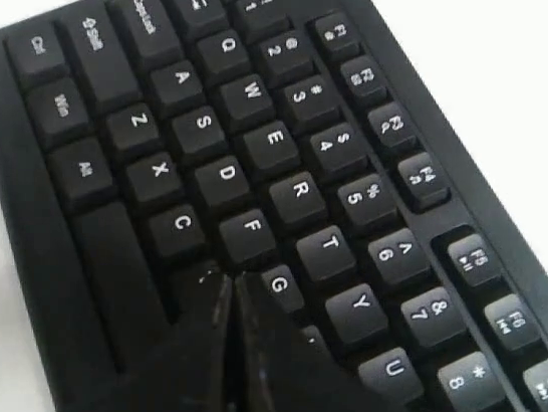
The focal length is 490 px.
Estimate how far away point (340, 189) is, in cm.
15.3
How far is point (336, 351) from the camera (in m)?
0.14
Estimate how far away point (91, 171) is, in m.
0.16
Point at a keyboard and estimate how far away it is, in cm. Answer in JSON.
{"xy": [185, 127], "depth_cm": 16.0}
